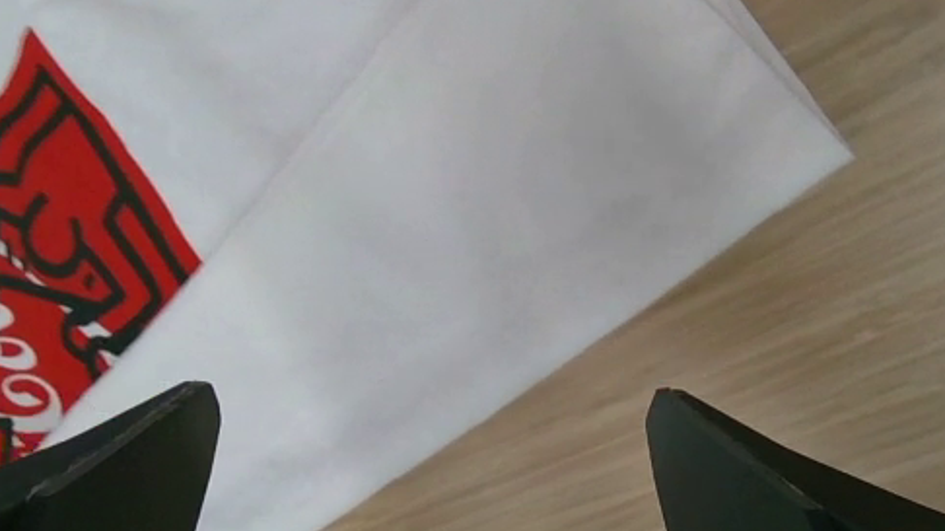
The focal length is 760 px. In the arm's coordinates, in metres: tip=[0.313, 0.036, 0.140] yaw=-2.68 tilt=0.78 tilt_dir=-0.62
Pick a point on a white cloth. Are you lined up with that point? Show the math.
White cloth: at (448, 102)
Where the gripper would land if lowered vertically: (589, 301)
Gap right in the image ≈ -0.053 m
Gap up in the image ≈ 0.068 m
Image right, in the arm's axes = (cos(yaw), sin(yaw)) = (cos(-2.68), sin(-2.68)) = (-0.895, -0.445)
Image up, in the arm's axes = (-sin(yaw), cos(yaw)) = (0.445, -0.895)
Move = gap right * image right + gap up * image up = -0.053 * (-0.895, -0.445) + 0.068 * (0.445, -0.895) = (0.078, -0.037) m
Goal = tip + move = (0.313, 0.036) + (0.078, -0.037) = (0.391, -0.001) m
Distance to move = sqrt(0.078^2 + (-0.037)^2) = 0.086 m
Lined up (within 0.02 m)? 0.086 >= 0.02, so no
